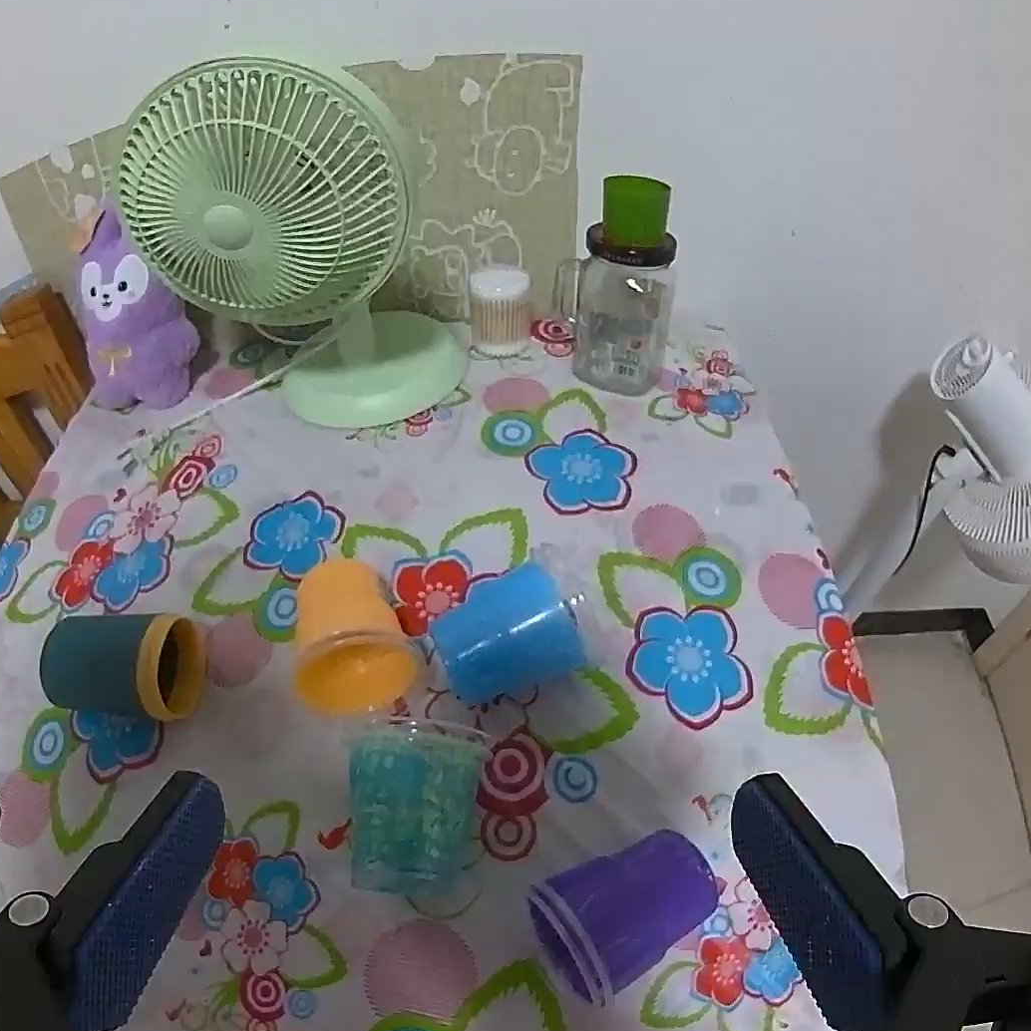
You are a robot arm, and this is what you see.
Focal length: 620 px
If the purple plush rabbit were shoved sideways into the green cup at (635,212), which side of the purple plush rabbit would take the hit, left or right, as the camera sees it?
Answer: right
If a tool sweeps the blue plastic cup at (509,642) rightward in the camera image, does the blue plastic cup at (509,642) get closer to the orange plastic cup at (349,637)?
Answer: no
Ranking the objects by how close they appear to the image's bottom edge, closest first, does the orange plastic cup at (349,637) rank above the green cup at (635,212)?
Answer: yes
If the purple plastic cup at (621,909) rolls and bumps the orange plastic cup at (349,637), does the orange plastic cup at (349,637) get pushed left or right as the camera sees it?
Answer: left
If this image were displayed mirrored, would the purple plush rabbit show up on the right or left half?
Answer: right
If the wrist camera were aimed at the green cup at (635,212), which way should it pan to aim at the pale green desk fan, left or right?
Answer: left
